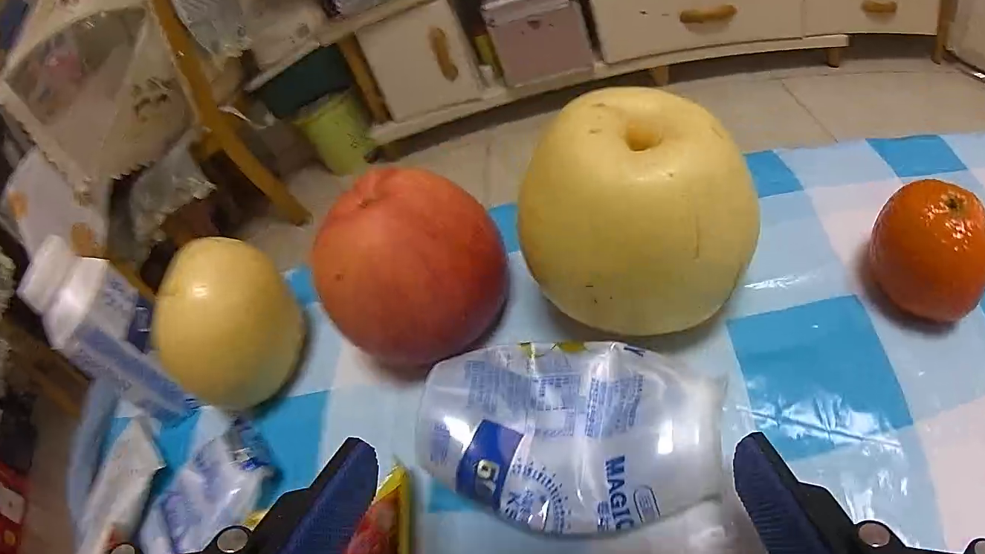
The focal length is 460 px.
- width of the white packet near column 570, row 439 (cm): 5.9
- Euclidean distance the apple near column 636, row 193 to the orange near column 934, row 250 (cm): 9.9
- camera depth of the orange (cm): 10.7
